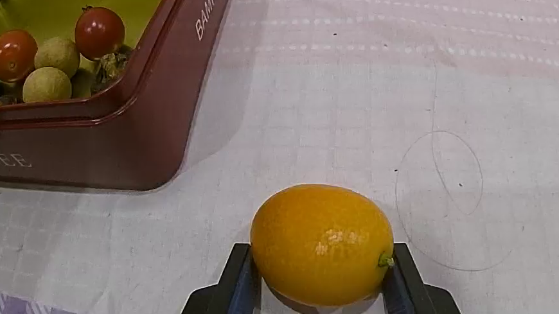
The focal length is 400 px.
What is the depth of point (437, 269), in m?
0.124
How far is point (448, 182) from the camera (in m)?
0.141
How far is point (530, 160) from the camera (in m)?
0.145
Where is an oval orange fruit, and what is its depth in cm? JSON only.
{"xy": [319, 242], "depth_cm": 9.9}
